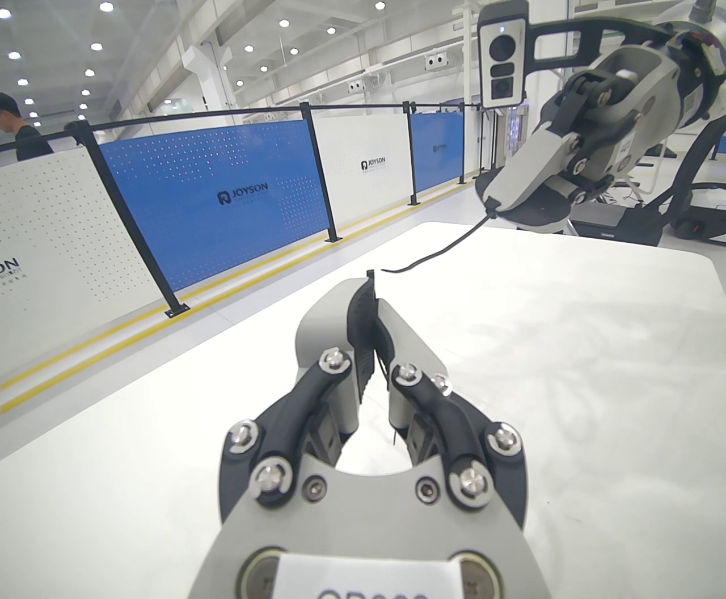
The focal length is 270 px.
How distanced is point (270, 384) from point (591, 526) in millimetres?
296

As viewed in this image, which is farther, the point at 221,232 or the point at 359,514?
the point at 221,232

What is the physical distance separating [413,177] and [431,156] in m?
0.428

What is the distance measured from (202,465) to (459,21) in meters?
6.246

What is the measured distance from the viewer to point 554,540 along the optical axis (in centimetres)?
15.4

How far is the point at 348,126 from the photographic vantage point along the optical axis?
246.2 cm

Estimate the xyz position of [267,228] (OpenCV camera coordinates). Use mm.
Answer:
(-807, -565, 2144)

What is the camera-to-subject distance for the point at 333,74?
16.101 ft

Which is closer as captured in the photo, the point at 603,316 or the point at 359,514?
the point at 359,514

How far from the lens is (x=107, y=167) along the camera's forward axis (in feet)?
4.436

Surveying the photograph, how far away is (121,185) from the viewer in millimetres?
1421

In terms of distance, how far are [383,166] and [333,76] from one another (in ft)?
11.458

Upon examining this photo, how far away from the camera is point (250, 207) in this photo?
1.987 metres

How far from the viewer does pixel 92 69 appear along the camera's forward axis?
12.056 feet

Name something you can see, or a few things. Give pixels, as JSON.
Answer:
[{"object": "strap", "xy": [443, 249]}]

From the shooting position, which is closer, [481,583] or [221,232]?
[481,583]

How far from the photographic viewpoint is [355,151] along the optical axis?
260.1 cm

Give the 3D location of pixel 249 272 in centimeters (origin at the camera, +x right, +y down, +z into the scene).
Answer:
(-96.6, -22.1, 218.7)
